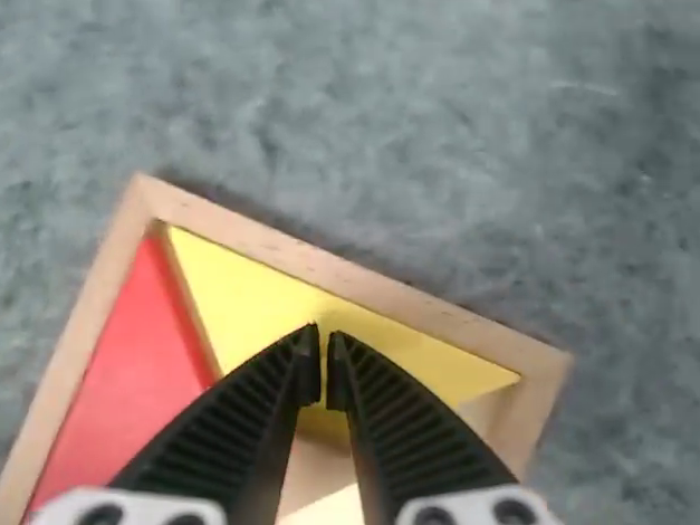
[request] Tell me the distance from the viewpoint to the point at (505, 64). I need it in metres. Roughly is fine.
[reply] ~0.14 m
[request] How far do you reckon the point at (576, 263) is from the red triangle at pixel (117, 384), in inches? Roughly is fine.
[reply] ~5 in
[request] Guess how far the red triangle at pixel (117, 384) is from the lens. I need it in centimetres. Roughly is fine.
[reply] ~13 cm
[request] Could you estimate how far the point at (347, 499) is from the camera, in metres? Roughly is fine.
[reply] ~0.13 m
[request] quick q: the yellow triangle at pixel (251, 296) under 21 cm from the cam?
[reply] Yes
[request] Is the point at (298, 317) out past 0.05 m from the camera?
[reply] Yes
